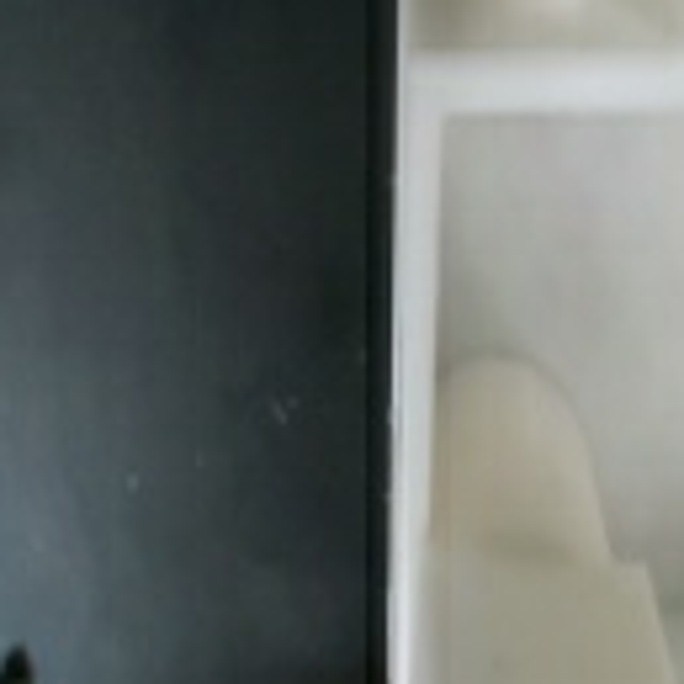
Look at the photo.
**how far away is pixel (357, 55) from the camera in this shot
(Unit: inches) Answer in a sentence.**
The depth is 4.8 in.

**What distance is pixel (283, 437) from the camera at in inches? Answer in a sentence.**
I'd estimate 5.7 in.

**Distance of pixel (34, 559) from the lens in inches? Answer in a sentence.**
Its depth is about 6.1 in.

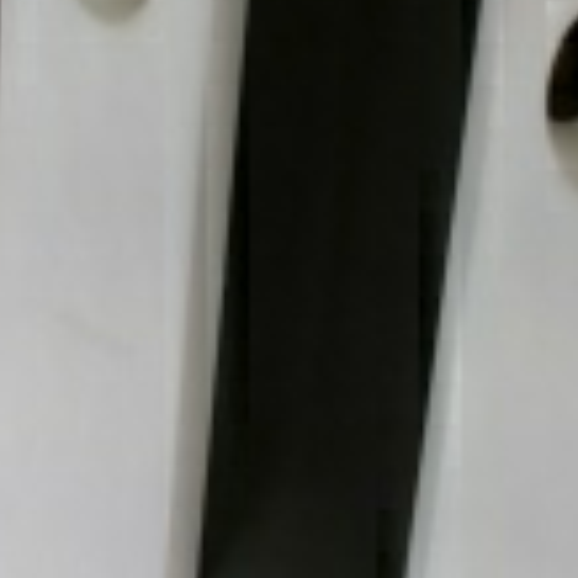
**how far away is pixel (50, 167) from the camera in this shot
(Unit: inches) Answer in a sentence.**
The depth is 5.0 in.

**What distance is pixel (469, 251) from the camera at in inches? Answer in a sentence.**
I'd estimate 4.9 in.

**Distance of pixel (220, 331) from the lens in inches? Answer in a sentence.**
Its depth is about 6.3 in.

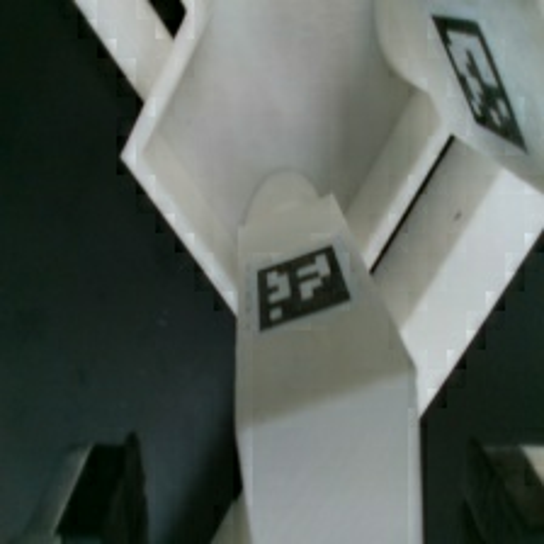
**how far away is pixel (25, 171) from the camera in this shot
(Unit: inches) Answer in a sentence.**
The depth is 5.5 in.

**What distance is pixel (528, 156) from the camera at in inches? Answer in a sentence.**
I'd estimate 3.0 in.

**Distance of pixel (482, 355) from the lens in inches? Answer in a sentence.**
Its depth is about 6.7 in.

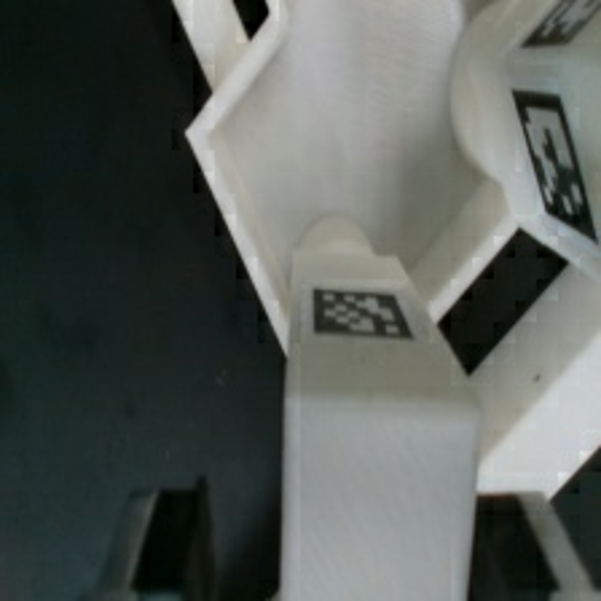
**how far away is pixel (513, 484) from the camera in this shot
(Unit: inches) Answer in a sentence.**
The depth is 5.4 in.

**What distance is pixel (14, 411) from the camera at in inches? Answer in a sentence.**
I'd estimate 6.5 in.

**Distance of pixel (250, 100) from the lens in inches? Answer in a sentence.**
Its depth is about 5.8 in.

